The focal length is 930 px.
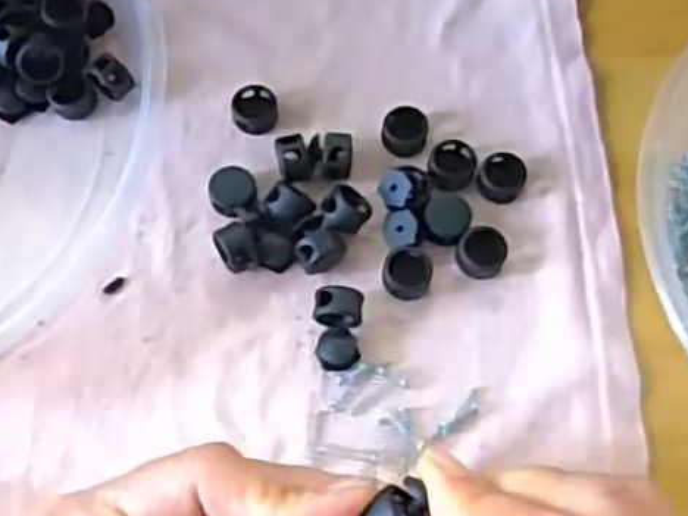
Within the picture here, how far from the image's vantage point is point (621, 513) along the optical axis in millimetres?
198

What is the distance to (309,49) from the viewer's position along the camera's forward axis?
36.4 cm

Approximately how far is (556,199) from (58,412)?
19.2 cm

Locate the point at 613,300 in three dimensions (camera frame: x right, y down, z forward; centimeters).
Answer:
(9.4, 1.5, 33.0)

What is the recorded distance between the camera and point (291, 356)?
1.049ft

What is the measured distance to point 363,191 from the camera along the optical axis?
341 millimetres

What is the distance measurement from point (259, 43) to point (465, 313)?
132 millimetres

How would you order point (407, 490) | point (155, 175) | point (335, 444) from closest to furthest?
point (407, 490), point (335, 444), point (155, 175)

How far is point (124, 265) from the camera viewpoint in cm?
33.0

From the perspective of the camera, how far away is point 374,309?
0.327 meters

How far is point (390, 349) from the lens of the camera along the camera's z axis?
323 mm

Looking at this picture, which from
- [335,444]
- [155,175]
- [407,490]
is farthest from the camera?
[155,175]

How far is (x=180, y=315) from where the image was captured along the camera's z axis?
325 millimetres

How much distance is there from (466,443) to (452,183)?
0.310 feet

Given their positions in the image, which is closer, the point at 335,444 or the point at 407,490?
the point at 407,490

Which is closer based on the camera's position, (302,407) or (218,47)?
(302,407)

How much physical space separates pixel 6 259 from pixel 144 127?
0.070 m

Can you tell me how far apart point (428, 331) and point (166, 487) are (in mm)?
127

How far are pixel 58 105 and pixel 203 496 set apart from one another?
0.182 metres

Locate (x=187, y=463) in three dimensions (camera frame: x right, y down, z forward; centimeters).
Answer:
(-3.8, 5.0, 22.8)

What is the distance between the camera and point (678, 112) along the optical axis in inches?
12.83

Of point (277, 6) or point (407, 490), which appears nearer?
point (407, 490)

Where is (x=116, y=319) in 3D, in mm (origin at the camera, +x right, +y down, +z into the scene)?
(-79, 22, 323)
